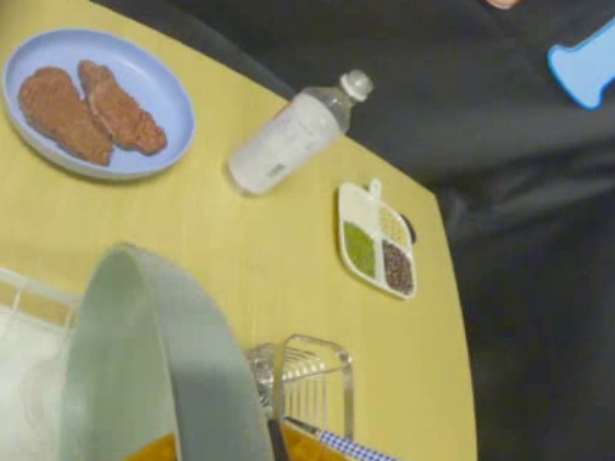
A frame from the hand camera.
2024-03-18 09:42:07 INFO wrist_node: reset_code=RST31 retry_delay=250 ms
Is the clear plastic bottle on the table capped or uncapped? capped
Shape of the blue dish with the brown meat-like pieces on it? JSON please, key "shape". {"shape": "round"}
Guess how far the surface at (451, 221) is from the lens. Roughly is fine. Approximately 1.00 metres.
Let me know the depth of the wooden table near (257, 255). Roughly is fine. Approximately 0.49 metres.
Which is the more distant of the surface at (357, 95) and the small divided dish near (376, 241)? The small divided dish near (376, 241).
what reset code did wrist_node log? The wrist_node logged reset code RST31.
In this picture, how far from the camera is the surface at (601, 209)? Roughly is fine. Approximately 0.95 metres.
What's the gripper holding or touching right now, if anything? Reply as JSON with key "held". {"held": "pale green plate"}
